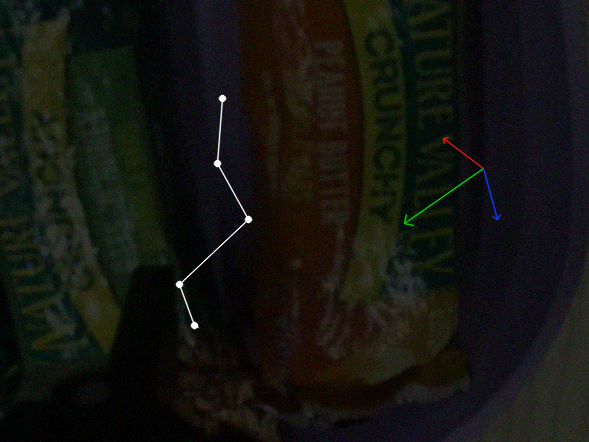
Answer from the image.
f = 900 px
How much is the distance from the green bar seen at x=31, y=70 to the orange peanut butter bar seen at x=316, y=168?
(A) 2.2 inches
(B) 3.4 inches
A
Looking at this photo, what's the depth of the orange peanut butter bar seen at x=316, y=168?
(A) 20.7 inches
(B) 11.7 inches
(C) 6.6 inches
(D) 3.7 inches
C
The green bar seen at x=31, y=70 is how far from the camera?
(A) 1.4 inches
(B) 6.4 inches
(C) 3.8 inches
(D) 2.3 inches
B
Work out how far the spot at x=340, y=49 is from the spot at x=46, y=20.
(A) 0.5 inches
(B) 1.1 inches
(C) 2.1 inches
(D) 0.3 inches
C
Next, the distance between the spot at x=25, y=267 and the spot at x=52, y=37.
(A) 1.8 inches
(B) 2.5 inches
A
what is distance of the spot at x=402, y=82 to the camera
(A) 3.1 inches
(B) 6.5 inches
B
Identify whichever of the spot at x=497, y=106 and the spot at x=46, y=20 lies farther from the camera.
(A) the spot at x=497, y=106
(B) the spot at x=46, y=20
A
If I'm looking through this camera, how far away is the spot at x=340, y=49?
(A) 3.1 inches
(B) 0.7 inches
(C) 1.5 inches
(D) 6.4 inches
D
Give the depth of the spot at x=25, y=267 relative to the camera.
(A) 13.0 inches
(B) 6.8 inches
B
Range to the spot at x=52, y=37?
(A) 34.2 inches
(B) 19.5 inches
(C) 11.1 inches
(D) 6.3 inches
D
